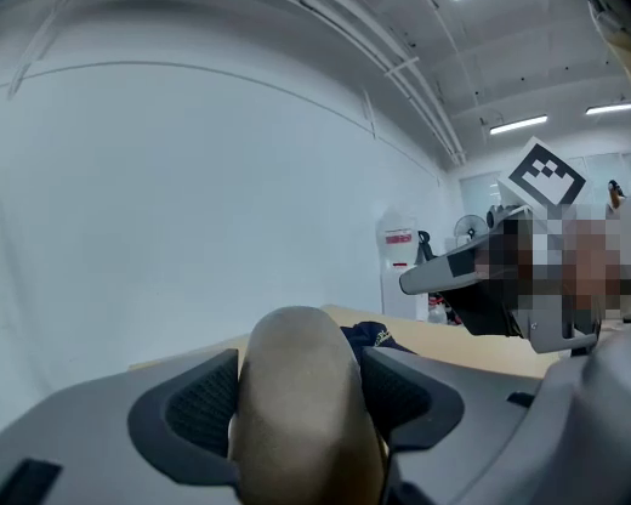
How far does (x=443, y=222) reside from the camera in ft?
11.54

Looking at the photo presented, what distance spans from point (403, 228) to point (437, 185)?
304.6 centimetres

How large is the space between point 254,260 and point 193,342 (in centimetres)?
45.9

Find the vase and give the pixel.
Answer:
(297, 440)

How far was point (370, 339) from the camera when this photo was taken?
496 millimetres

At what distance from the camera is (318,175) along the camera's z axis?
1.18 meters

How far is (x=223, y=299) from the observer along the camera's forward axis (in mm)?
735

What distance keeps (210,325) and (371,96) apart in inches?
114.00

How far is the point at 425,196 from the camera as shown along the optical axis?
8.976 ft

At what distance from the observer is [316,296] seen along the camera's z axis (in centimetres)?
108.5

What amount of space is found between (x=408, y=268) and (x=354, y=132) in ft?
4.24

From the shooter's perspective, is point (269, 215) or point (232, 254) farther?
point (269, 215)

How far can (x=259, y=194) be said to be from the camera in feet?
2.92

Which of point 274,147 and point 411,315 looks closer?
point 274,147

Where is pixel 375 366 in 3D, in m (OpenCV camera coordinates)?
(0.028, 0.052, 0.075)

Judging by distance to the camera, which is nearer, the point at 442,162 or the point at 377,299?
the point at 377,299

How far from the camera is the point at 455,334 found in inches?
21.21

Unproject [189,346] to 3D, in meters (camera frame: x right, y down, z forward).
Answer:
(-0.520, 0.392, 0.616)
